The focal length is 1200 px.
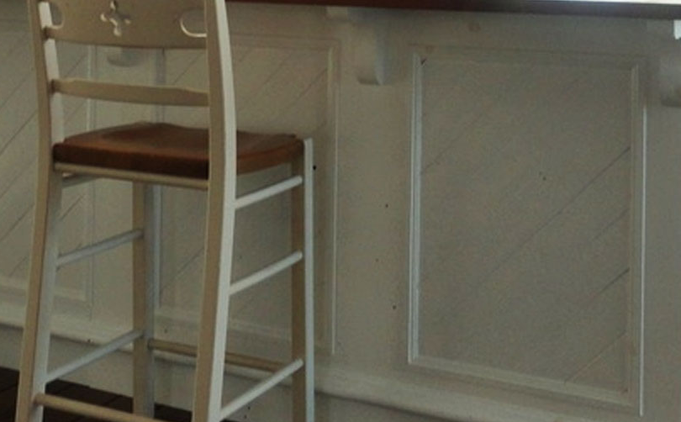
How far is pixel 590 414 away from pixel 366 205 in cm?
60

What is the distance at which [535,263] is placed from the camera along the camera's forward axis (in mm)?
2287

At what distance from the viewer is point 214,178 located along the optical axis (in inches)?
78.9

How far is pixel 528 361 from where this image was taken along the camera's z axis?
2.31m

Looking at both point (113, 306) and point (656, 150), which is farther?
point (113, 306)

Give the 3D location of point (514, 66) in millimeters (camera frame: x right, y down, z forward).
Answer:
(325, -270, 2256)

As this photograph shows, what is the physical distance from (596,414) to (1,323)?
4.80 ft

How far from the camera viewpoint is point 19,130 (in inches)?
112

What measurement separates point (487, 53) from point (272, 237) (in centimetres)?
61

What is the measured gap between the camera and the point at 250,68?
2.53 m

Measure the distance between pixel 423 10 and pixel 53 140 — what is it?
73cm

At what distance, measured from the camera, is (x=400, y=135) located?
2378mm

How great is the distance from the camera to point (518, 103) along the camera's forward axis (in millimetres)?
2263

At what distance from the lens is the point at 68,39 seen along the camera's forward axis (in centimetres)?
211

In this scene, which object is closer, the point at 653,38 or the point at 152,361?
the point at 653,38

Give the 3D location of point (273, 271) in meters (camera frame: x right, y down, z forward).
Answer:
(-0.12, 0.11, 2.22)

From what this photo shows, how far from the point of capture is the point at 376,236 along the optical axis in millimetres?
2424

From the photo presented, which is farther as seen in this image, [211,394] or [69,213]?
[69,213]

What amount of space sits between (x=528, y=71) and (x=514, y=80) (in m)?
0.03

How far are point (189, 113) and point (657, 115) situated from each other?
102 centimetres

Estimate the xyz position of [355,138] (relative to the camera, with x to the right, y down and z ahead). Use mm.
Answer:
(30, -147, 2426)
